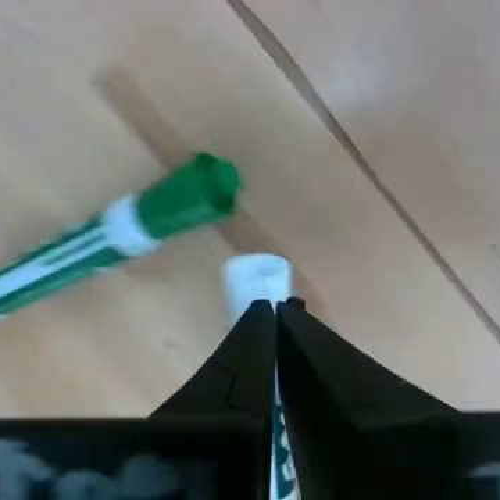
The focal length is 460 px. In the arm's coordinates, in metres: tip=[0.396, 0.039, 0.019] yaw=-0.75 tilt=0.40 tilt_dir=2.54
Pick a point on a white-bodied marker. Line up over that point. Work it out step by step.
White-bodied marker: at (254, 278)
Where the gripper would land: (308, 278)
Gap right in the picture ≈ -0.013 m
Gap up in the picture ≈ 0.001 m
Picture right, in the arm's axes = (cos(yaw), sin(yaw)) = (cos(-0.75), sin(-0.75)) = (0.732, -0.682)
Picture up, in the arm's axes = (-sin(yaw), cos(yaw)) = (0.682, 0.732)
Move = gap right × picture right + gap up × picture up = -0.013 × (0.732, -0.682) + 0.001 × (0.682, 0.732) = (-0.009, 0.010) m
Target = tip + move = (0.396, 0.039) + (-0.009, 0.010) = (0.387, 0.049) m
Distance to move = √((-0.009)² + 0.010²) = 0.013 m
Lined up already (within 0.02 m)? 0.013 < 0.02, so yes
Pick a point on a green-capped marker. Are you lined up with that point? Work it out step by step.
Green-capped marker: at (96, 243)
Where the gripper would land: (308, 278)
Gap right in the picture ≈ -0.058 m
Gap up in the picture ≈ 0.008 m
Picture right, in the arm's axes = (cos(yaw), sin(yaw)) = (cos(-0.75), sin(-0.75)) = (0.732, -0.682)
Picture up, in the arm's axes = (-sin(yaw), cos(yaw)) = (0.682, 0.732)
Move = gap right × picture right + gap up × picture up = -0.058 × (0.732, -0.682) + 0.008 × (0.682, 0.732) = (-0.037, 0.045) m
Target = tip + move = (0.396, 0.039) + (-0.037, 0.045) = (0.359, 0.084) m
Distance to move = √((-0.037)² + 0.045²) = 0.058 m
Lined up (within 0.02 m)? 0.058 ≥ 0.02, so no
